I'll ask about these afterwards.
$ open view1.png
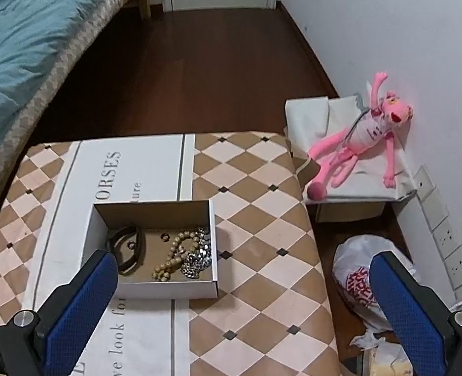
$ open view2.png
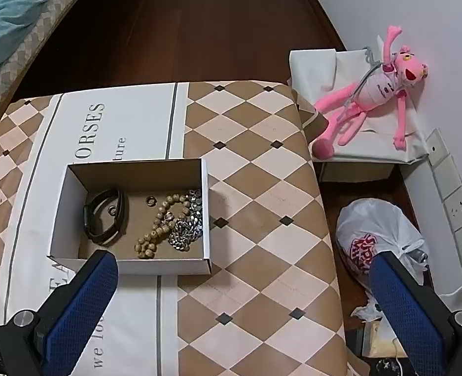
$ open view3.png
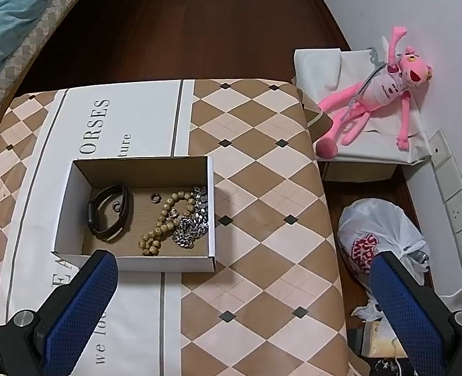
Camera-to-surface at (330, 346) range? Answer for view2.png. 29.8 cm
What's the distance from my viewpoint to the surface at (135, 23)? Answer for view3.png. 133.3 cm
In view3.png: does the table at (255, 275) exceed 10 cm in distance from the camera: yes
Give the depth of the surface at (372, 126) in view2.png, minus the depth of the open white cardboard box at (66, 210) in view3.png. 46.3 cm
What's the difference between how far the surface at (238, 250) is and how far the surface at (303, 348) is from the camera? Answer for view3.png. 6.1 cm
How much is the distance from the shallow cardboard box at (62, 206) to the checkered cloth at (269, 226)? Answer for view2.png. 25.6 cm
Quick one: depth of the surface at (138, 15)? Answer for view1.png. 210.9 cm
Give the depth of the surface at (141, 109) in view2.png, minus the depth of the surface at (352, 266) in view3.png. -22.1 cm
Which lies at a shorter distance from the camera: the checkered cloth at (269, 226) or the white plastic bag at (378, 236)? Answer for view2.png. the checkered cloth
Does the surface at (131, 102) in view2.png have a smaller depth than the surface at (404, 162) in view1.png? yes
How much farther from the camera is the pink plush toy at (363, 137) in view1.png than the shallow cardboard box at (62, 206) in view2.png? 51.5 cm
